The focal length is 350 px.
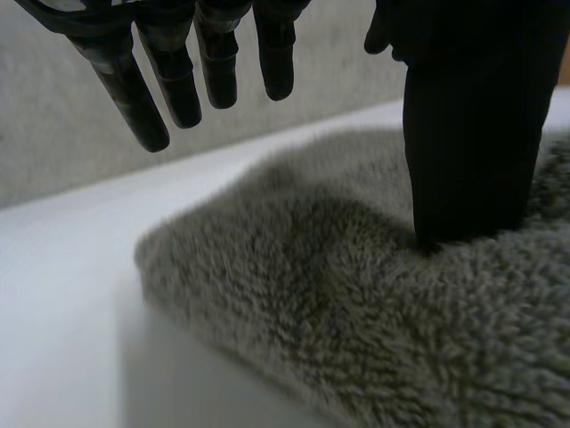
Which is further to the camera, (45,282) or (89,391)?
(45,282)

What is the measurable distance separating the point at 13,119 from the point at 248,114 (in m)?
0.36

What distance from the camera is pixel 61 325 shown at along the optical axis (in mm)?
311

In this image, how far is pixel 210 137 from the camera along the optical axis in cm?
64.3

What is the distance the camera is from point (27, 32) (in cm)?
48.4

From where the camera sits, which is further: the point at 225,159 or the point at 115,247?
the point at 225,159

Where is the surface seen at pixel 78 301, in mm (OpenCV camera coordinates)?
(-199, 82, 334)

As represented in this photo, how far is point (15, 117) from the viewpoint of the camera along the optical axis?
19.75 inches

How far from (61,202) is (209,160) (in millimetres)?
233

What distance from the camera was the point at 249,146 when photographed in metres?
0.65

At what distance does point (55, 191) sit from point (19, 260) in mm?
186

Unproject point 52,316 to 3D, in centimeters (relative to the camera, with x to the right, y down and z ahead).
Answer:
(-21.6, 9.2, 31.9)

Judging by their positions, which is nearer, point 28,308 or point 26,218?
point 28,308

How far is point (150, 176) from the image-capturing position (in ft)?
1.88

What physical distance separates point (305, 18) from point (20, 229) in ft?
1.96

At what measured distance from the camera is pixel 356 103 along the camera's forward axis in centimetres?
77.6

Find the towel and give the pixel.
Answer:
[337,303]

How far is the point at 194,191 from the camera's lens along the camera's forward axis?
0.50m
